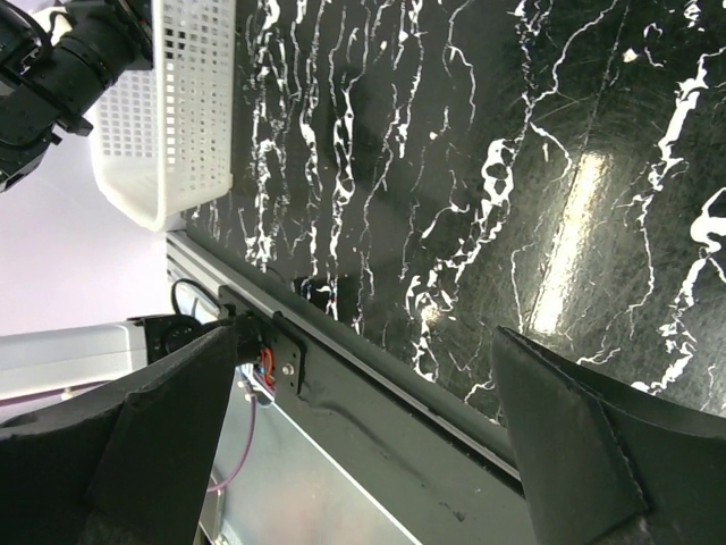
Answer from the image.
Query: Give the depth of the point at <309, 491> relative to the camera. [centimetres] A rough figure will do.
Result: ~55 centimetres
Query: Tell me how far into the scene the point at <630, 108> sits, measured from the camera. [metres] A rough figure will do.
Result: ~0.24 metres
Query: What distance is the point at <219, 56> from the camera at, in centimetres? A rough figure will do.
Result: ~50 centimetres
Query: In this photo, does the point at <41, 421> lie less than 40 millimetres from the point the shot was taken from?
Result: nope
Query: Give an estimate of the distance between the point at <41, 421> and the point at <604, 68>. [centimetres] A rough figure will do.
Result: ~29 centimetres
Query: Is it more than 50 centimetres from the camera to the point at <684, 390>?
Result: nope
